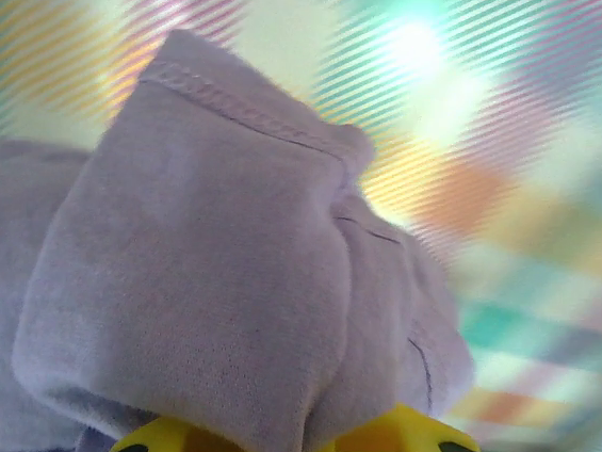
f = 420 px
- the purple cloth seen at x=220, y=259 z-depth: 76 millimetres
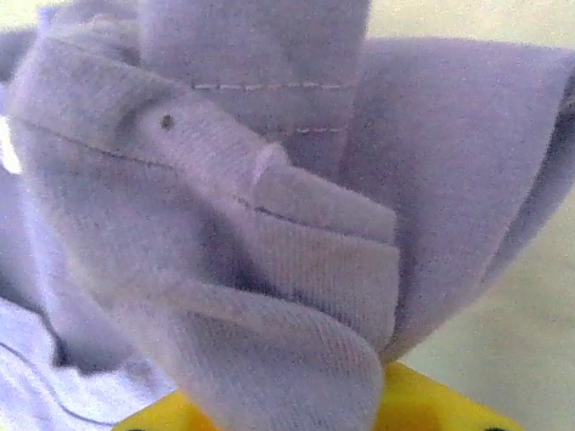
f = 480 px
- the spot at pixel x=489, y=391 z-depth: 144 millimetres
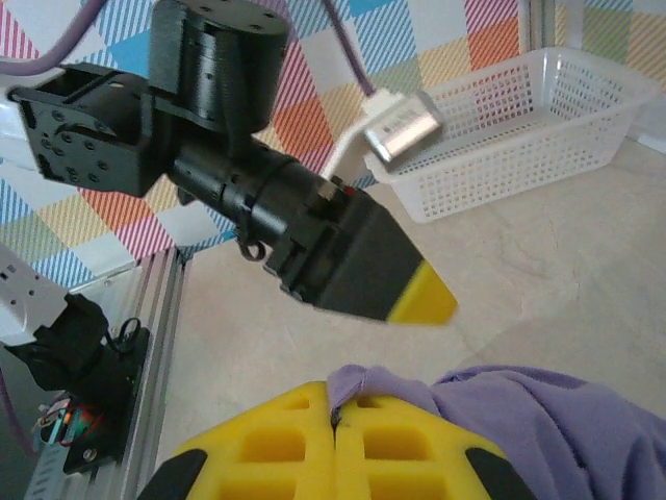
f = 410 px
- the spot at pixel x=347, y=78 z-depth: 664 millimetres
